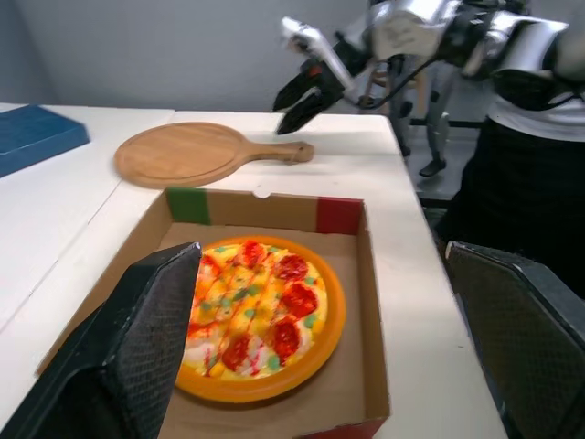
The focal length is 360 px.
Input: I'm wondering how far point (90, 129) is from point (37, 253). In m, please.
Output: Around 0.319 metres.
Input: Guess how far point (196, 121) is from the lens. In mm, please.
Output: The camera is 643 millimetres from point (196, 121).
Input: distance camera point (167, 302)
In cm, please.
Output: Roughly 7.5 centimetres.
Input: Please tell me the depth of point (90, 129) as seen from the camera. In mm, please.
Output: About 614 millimetres from the camera.
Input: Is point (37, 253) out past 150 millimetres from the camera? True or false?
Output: True.
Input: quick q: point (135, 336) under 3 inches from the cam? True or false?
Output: True.
